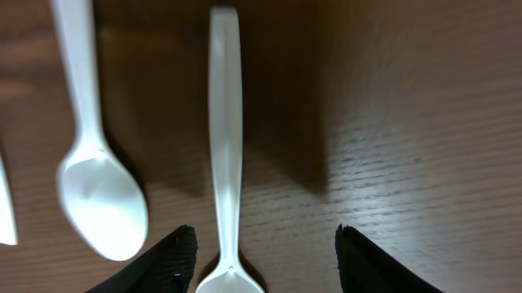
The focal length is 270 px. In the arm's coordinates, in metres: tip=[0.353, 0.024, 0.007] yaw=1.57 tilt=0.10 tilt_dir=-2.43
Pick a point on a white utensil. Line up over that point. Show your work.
White utensil: at (8, 225)
Going straight down, the gripper lands at: (263, 209)
Gap right in the image ≈ -0.122 m
Gap up in the image ≈ -0.015 m
Image right, in the arm's axes = (cos(yaw), sin(yaw)) = (cos(1.57), sin(1.57)) = (0.001, 1.000)
Image up, in the arm's axes = (-sin(yaw), cos(yaw)) = (-1.000, 0.001)
Move = gap right × image right + gap up × image up = -0.122 × (0.001, 1.000) + (-0.015) × (-1.000, 0.001) = (0.015, -0.122) m
Target = tip + move = (0.353, 0.024) + (0.015, -0.122) = (0.368, -0.098) m
Distance to move = √(0.015² + (-0.122)²) = 0.123 m
Lined up before moving (within 0.02 m)? 0.123 ≥ 0.02, so no
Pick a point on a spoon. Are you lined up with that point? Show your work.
Spoon: at (100, 195)
Going straight down, the gripper lands at: (263, 209)
Gap right in the image ≈ -0.069 m
Gap up in the image ≈ 0.006 m
Image right, in the arm's axes = (cos(yaw), sin(yaw)) = (cos(1.57), sin(1.57)) = (0.001, 1.000)
Image up, in the arm's axes = (-sin(yaw), cos(yaw)) = (-1.000, 0.001)
Move = gap right × image right + gap up × image up = -0.069 × (0.001, 1.000) + 0.006 × (-1.000, 0.001) = (-0.006, -0.069) m
Target = tip + move = (0.353, 0.024) + (-0.006, -0.069) = (0.347, -0.045) m
Distance to move = √((-0.006)² + (-0.069)²) = 0.069 m
Lined up (within 0.02 m)? 0.069 ≥ 0.02, so no
